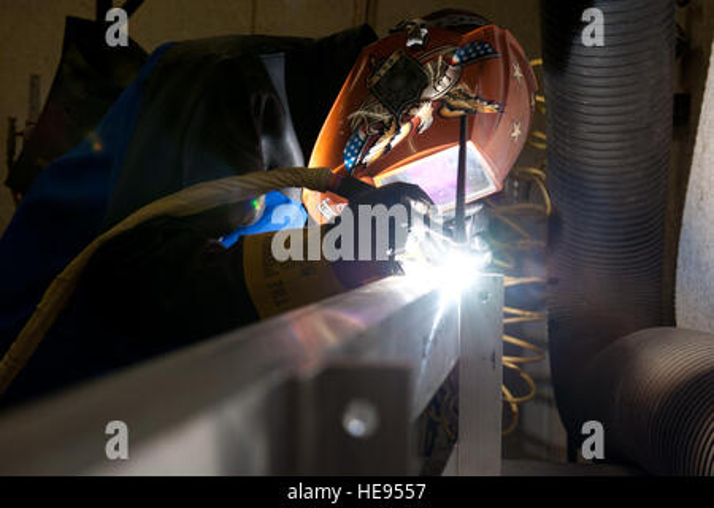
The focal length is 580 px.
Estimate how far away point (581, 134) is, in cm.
67.8
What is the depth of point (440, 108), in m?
0.65
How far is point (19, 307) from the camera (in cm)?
59.1
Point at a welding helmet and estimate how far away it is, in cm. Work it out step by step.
Pixel: (429, 111)
Endpoints: (303, 191), (524, 56)
Apparent size = √((524 − 303)² + (191 − 56)²) = 259 px
Actual size ≈ 29.0 cm
Distance from the camera = focal length × actual size / apparent size = 580 × 29.0 / 259 = 64.9 cm
